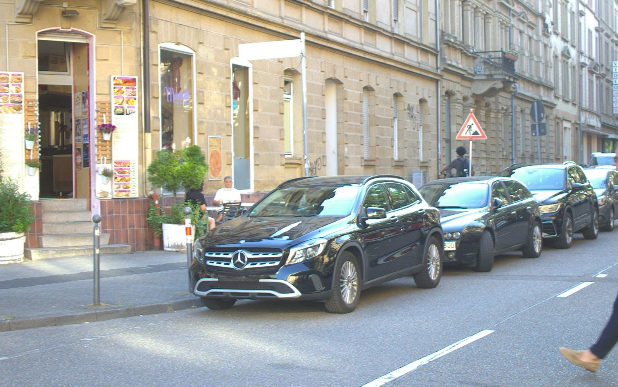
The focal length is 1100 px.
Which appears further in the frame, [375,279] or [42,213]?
[42,213]

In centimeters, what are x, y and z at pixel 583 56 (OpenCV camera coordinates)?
(1723, -820, 6876)

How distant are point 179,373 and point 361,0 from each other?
74.5 feet

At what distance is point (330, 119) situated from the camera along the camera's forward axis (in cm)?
2786

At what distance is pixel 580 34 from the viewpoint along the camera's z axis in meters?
67.3

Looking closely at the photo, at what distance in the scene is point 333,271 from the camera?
1167 cm

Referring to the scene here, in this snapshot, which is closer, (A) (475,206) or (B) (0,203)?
(B) (0,203)

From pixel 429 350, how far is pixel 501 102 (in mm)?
37978

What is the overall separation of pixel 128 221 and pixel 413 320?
28.6ft

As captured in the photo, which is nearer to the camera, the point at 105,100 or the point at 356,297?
the point at 356,297

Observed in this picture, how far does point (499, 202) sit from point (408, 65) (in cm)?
1667

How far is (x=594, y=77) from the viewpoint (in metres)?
73.2

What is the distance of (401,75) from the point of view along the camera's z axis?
110 feet

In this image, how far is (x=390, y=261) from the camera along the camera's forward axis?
12.6m

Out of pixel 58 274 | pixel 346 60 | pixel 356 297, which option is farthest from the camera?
pixel 346 60

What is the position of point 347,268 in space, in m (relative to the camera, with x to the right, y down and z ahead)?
(0.43, 0.84, 11.86)

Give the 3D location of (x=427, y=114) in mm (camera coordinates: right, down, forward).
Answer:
(3953, -2437, 36095)

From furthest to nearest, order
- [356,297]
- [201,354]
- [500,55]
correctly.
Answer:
1. [500,55]
2. [356,297]
3. [201,354]

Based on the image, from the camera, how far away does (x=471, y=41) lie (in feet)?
136

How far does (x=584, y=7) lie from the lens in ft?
228

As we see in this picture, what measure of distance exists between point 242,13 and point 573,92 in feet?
149

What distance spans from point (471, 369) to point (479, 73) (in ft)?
112

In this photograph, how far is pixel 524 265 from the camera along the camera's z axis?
18.0 m
